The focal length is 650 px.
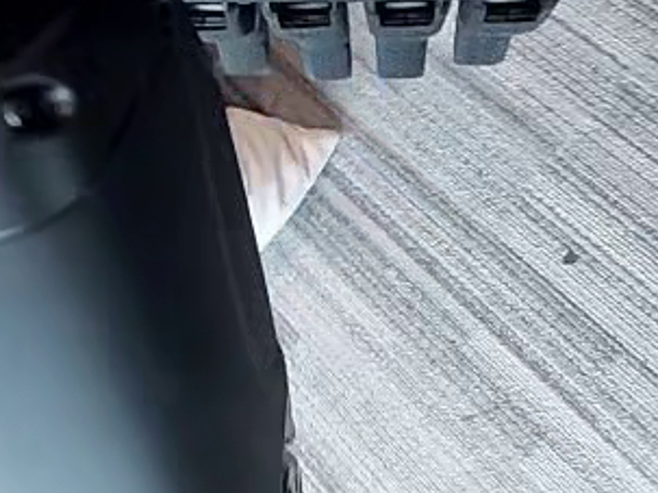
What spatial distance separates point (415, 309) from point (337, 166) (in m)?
0.161

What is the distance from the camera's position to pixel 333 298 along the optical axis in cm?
67.0

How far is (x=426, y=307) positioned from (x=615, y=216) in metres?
0.188

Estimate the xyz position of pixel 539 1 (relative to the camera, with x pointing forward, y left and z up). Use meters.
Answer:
(0.097, -0.033, 0.038)

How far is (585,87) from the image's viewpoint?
0.559 meters

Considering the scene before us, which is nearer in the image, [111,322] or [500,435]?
[111,322]

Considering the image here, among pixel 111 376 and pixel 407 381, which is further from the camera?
pixel 407 381

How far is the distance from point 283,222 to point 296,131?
9.8cm

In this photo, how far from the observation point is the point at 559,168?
573mm

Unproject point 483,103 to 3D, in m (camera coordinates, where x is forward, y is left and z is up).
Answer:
(0.597, -0.145, 0.133)

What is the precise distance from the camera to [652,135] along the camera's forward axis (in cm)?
54.0

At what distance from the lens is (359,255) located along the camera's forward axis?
657 mm

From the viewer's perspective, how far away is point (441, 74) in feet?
2.007

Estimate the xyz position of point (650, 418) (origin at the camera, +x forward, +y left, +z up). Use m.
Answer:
(0.559, -0.266, -0.140)

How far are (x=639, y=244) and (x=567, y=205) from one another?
6.5 centimetres

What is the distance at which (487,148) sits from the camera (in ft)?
1.962

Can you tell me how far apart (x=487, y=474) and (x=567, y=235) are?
228 mm

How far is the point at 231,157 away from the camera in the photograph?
0.071 m

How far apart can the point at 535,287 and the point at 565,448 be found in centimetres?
13.8

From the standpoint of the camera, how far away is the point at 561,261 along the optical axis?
578mm

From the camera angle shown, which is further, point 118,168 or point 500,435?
point 500,435
